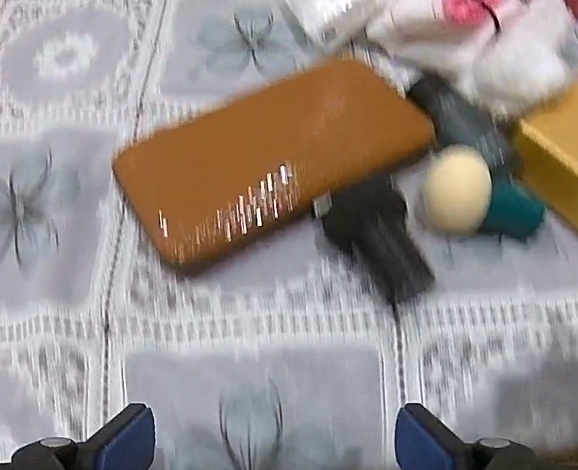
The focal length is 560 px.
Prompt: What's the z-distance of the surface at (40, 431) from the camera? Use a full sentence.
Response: The distance between the camera and the surface at (40, 431) comes out to 203 mm.

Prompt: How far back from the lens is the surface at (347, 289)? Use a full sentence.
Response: Looking through the camera, the surface at (347, 289) is about 238 mm away.

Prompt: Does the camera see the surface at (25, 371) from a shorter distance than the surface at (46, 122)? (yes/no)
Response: Yes.

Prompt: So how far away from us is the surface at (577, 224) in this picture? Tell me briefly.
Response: The surface at (577, 224) sits 255 mm from the camera.

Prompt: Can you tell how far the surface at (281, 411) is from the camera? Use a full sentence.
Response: In camera coordinates, the surface at (281, 411) has a depth of 211 mm.

